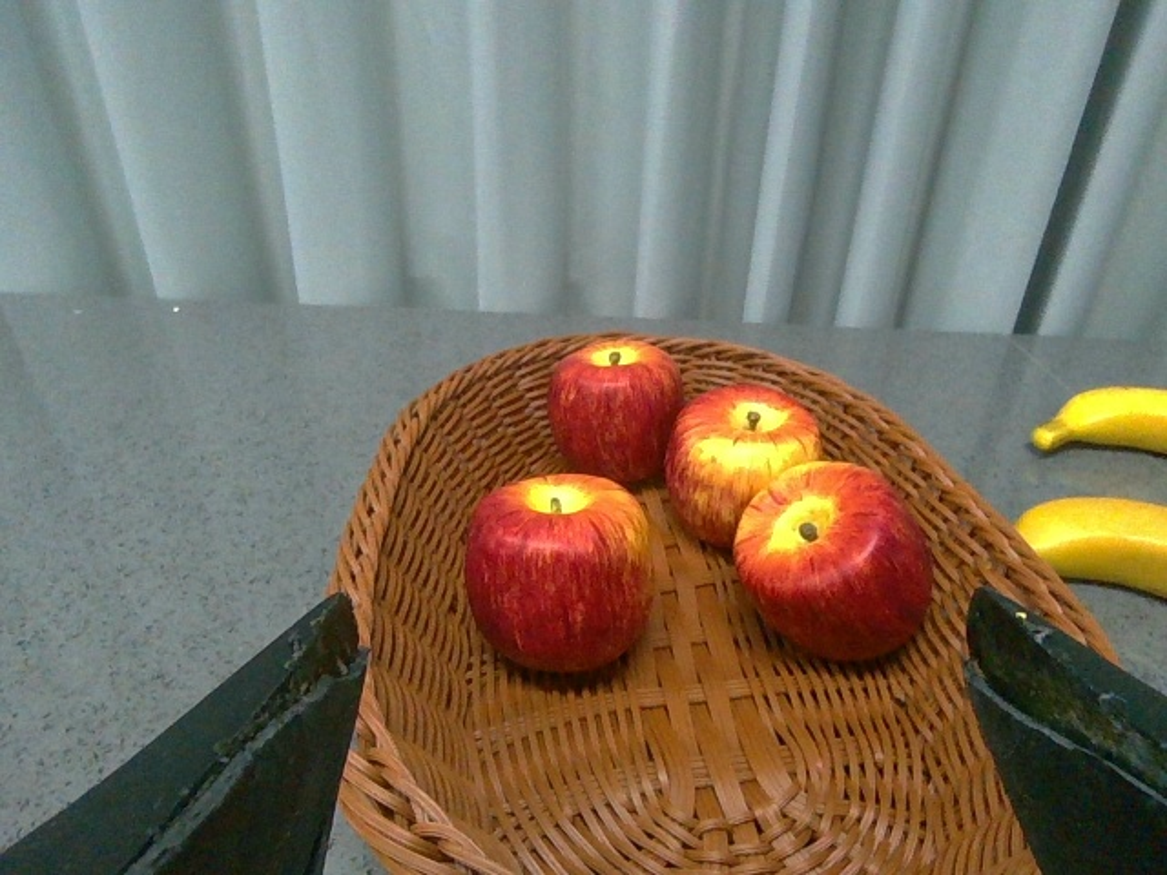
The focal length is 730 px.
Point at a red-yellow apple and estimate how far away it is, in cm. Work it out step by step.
Position in the image: (743, 432)
Edges: (675, 509), (786, 396)
Span in the image = √((786 − 675)² + (509 − 396)²) = 158 px
True span ≈ 7.3 cm
Depth = focal length × true span ÷ span in the image = 730 × 7.3 ÷ 158 = 33.7 cm
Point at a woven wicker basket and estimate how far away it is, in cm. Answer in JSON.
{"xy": [722, 751], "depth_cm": 24.6}
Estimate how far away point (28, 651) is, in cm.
29.2
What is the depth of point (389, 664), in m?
0.223
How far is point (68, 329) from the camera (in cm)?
60.4
